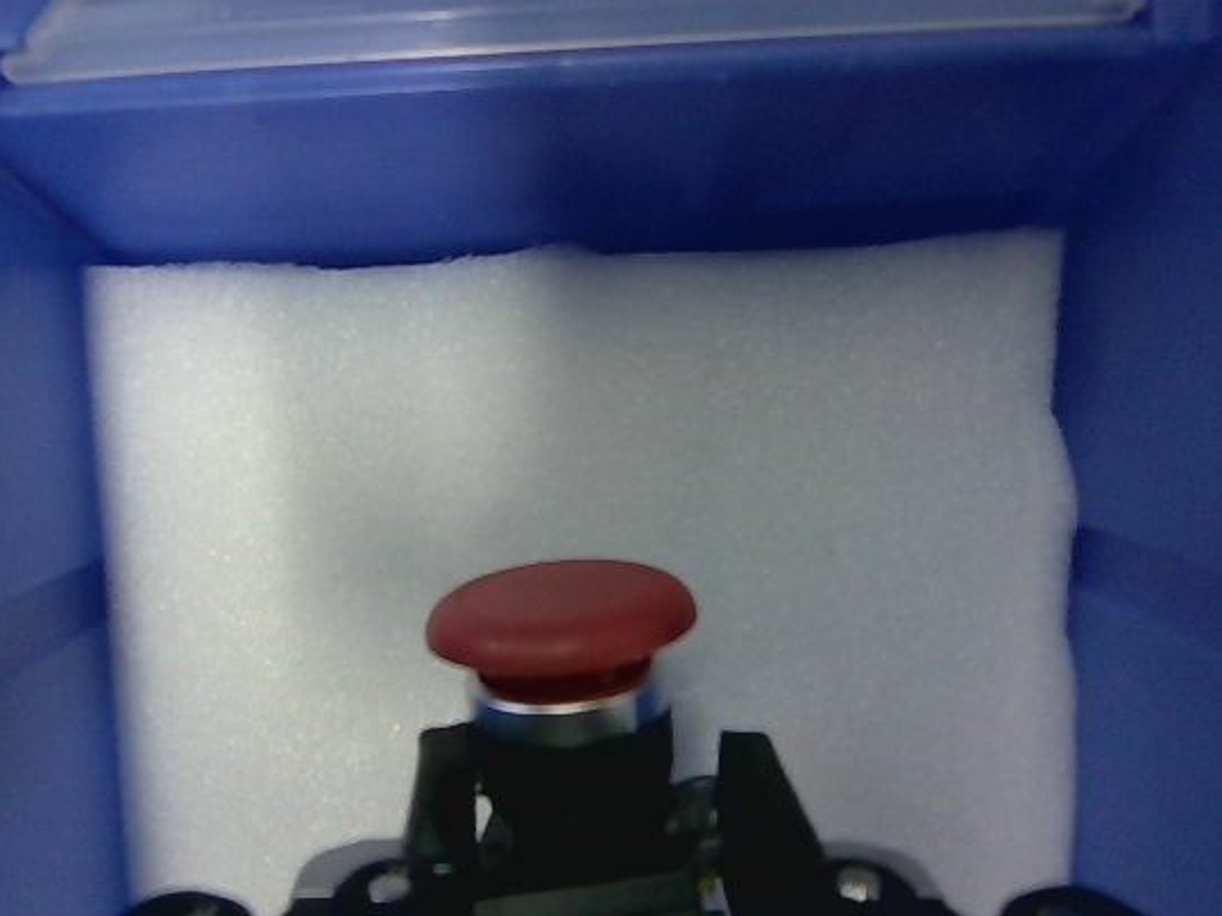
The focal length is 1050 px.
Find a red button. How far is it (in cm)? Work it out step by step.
Location: (552, 631)
Opposite edges: (427, 631), (685, 631)
Apparent size = 685 - 427 = 258 px
Real size ≈ 3.8 cm
Distance from the camera = focal length · real size / apparent size = 1050 · 3.8 / 258 = 15.5 cm
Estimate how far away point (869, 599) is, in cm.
18.8
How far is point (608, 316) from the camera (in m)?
0.19
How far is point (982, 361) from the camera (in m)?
0.18
